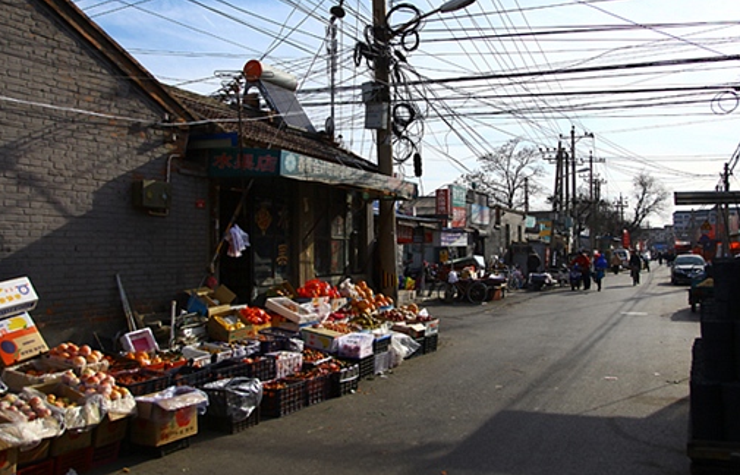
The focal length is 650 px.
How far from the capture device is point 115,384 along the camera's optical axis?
6995 mm

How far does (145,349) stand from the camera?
968 centimetres

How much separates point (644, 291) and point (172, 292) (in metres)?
23.9

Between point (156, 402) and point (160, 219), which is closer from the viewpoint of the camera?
point (156, 402)

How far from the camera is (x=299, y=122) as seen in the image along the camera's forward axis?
18.7m

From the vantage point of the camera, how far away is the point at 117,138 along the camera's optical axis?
33.2ft

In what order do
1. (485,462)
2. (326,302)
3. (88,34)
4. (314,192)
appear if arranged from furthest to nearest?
(314,192)
(326,302)
(88,34)
(485,462)

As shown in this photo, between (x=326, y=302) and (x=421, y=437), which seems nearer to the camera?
(x=421, y=437)

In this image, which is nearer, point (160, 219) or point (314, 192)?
point (160, 219)

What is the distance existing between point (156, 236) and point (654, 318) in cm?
1346

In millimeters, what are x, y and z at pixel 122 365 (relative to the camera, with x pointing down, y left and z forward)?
(1616, 3123, 8405)

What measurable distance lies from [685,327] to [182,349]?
12.2 meters

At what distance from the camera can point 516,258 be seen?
36451mm

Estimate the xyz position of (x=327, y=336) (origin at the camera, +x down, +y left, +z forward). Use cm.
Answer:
(150, 64, 996)

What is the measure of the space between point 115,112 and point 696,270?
28.2 m

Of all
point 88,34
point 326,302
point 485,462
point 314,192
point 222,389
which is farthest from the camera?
point 314,192

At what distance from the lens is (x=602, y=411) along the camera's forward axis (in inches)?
310

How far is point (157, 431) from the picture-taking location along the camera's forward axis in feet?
21.3

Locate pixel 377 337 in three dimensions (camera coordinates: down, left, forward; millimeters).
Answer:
(1629, -124, 10594)

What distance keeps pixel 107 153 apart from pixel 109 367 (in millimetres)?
3429

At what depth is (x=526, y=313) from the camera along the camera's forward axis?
64.2 feet

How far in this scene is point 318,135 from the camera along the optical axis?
18721mm

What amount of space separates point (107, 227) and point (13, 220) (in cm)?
152
